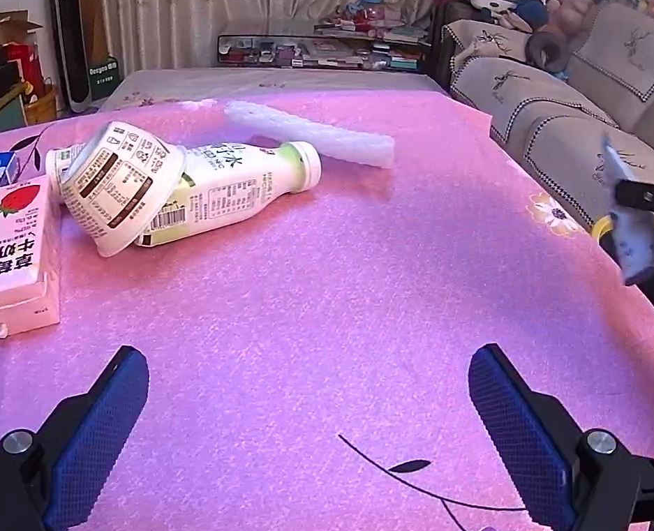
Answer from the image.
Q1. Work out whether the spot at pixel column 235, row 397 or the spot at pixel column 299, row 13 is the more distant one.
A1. Between the spot at pixel column 235, row 397 and the spot at pixel column 299, row 13, the one lying at greater depth is the spot at pixel column 299, row 13.

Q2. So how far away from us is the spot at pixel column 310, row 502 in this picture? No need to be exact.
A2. Relative to the camera, the spot at pixel column 310, row 502 sits at a depth of 17 cm.

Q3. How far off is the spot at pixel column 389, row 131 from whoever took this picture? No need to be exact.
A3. The scene depth at the spot at pixel column 389, row 131 is 43 cm.

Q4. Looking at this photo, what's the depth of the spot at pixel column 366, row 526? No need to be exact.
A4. Seen from the camera, the spot at pixel column 366, row 526 lies at a depth of 16 cm.

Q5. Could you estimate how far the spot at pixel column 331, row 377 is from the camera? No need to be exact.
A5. In this image, the depth of the spot at pixel column 331, row 377 is roughly 22 cm.

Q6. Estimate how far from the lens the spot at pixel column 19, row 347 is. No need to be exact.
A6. Measured from the camera, the spot at pixel column 19, row 347 is 20 cm away.

